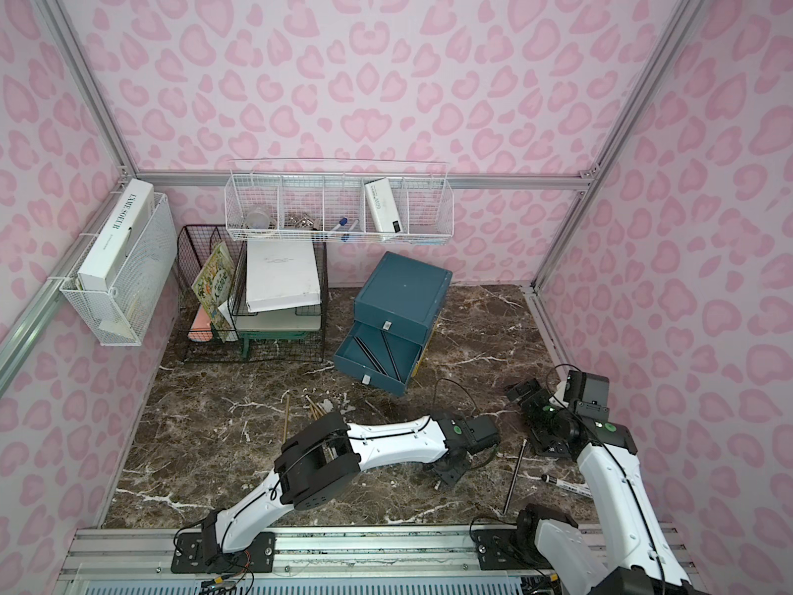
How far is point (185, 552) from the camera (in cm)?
74.4
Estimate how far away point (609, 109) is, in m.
0.858
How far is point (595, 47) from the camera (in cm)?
76.9
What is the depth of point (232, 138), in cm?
91.0
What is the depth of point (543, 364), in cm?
104.0
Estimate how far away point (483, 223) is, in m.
1.101
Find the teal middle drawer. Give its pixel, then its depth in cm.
(388, 360), 94.7 cm
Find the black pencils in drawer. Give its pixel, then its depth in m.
(372, 358), 0.952 m
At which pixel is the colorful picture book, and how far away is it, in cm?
(214, 286), 101.3 cm
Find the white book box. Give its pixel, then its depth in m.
(99, 269), 0.670 m
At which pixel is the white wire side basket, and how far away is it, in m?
(123, 315), 0.742 m
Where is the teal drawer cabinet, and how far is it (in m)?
(402, 294), 0.902 m
